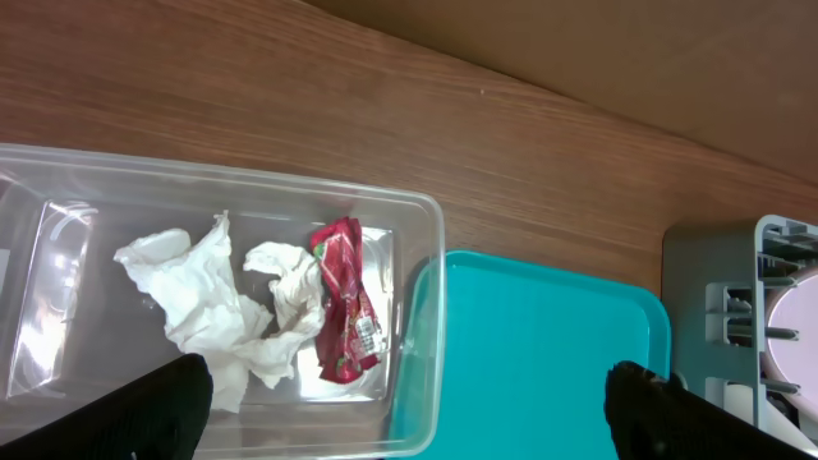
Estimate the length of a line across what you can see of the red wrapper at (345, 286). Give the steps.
Physical size ≈ 13.3 cm
Edge pixels: (342, 219), (350, 381)
Size in the image = √((350 − 342)² + (381 − 219)²) = 162 px
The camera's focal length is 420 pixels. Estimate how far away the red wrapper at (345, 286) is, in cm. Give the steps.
Depth = focal length × physical size / size in the image = 420 × 13.3 / 162 = 34.5 cm
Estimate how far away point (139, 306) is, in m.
0.338
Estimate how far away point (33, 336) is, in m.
0.317
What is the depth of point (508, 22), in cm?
39.7
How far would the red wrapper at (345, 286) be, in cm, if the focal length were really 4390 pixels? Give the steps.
Depth = focal length × physical size / size in the image = 4390 × 13.3 / 162 = 360.4 cm
